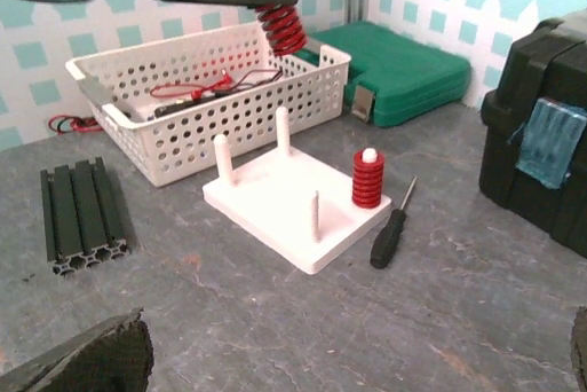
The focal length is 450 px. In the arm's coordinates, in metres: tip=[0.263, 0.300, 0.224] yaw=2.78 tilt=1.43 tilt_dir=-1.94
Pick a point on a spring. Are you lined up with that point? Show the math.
Spring: at (369, 163)
Going straight down, the gripper lands: below the picture
Gap right in the picture ≈ 0.023 m
Gap up in the picture ≈ 0.284 m
Picture right, in the arm's axes = (cos(yaw), sin(yaw)) = (cos(2.78), sin(2.78)) = (-0.935, 0.354)
Picture up, in the arm's axes = (-sin(yaw), cos(yaw)) = (-0.354, -0.935)
Move = gap right × picture right + gap up × picture up = 0.023 × (-0.935, 0.354) + 0.284 × (-0.354, -0.935) = (-0.122, -0.257) m
Goal = tip + move = (0.263, 0.300) + (-0.122, -0.257) = (0.141, 0.043) m
Distance to move = √((-0.122)² + (-0.257)²) = 0.284 m
Lined up (within 0.02 m)? 0.284 ≥ 0.02, so no
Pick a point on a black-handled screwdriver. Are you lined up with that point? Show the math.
Black-handled screwdriver: at (387, 241)
Going straight down, the gripper lands: below the picture
Gap right in the picture ≈ 0.044 m
Gap up in the picture ≈ 0.241 m
Picture right, in the arm's axes = (cos(yaw), sin(yaw)) = (cos(2.78), sin(2.78)) = (-0.935, 0.354)
Picture up, in the arm's axes = (-sin(yaw), cos(yaw)) = (-0.354, -0.935)
Move = gap right × picture right + gap up × picture up = 0.044 × (-0.935, 0.354) + 0.241 × (-0.354, -0.935) = (-0.126, -0.210) m
Goal = tip + move = (0.263, 0.300) + (-0.126, -0.210) = (0.137, 0.090) m
Distance to move = √((-0.126)² + (-0.210)²) = 0.245 m
Lined up (within 0.02 m)? 0.245 ≥ 0.02, so no
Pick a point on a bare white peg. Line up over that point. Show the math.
Bare white peg: at (222, 149)
Going straight down, the gripper lands: below the picture
Gap right in the picture ≈ -0.117 m
Gap up in the picture ≈ 0.306 m
Picture right, in the arm's axes = (cos(yaw), sin(yaw)) = (cos(2.78), sin(2.78)) = (-0.935, 0.354)
Picture up, in the arm's axes = (-sin(yaw), cos(yaw)) = (-0.354, -0.935)
Move = gap right × picture right + gap up × picture up = -0.117 × (-0.935, 0.354) + 0.306 × (-0.354, -0.935) = (0.001, -0.328) m
Goal = tip + move = (0.263, 0.300) + (0.001, -0.328) = (0.264, -0.028) m
Distance to move = √(0.001² + (-0.328)²) = 0.328 m
Lined up to begin with (within 0.02 m)? 0.328 ≥ 0.02, so no
